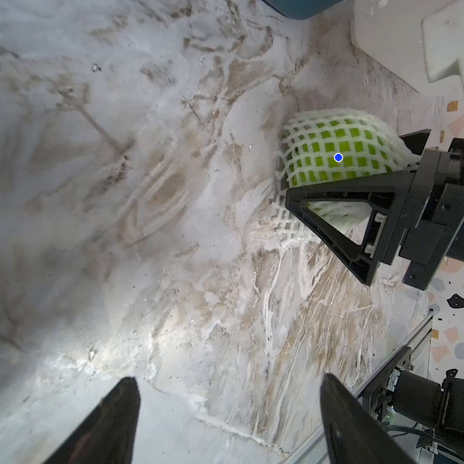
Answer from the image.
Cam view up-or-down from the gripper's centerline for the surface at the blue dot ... up
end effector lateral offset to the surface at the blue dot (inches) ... 3.1 to the right
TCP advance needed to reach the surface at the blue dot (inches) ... 5.2
